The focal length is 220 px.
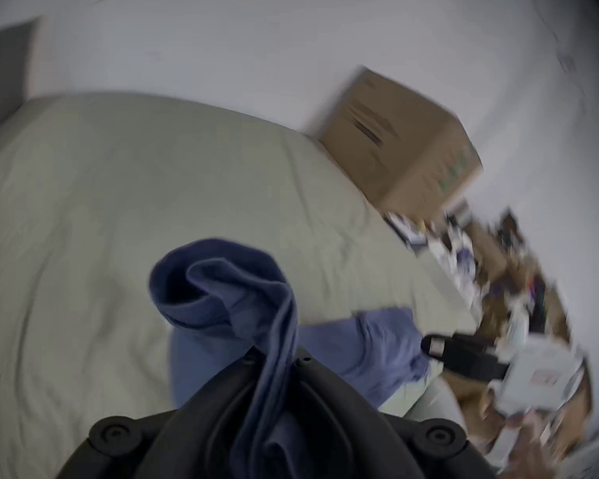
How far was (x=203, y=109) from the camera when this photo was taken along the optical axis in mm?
806

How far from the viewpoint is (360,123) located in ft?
3.066

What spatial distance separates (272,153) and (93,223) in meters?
0.637

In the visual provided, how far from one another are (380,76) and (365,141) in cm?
34.9

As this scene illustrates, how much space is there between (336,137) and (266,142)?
41.6 cm

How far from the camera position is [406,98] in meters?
0.734

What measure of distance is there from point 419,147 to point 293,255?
63.8 centimetres

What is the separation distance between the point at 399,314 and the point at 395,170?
559 mm

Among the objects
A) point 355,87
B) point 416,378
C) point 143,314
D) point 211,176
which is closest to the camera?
point 143,314

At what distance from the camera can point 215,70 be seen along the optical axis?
28.80 inches

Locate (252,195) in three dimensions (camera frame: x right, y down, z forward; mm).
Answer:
(-114, -110, 534)

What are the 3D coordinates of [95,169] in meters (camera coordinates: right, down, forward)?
(-0.435, -0.161, 0.333)

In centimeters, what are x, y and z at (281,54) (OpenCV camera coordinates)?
(-5.9, -83.0, 77.6)

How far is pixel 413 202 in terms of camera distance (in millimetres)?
953

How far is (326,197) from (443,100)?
1.427m

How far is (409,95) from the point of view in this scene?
72.1 centimetres

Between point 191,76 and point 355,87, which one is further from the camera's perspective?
point 355,87

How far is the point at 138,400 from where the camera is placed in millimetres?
163

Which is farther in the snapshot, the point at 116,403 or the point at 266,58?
the point at 266,58

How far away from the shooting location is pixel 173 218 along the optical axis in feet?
1.199

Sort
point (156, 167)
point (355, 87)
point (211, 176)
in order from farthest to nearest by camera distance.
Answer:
1. point (355, 87)
2. point (211, 176)
3. point (156, 167)

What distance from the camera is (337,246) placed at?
0.562m
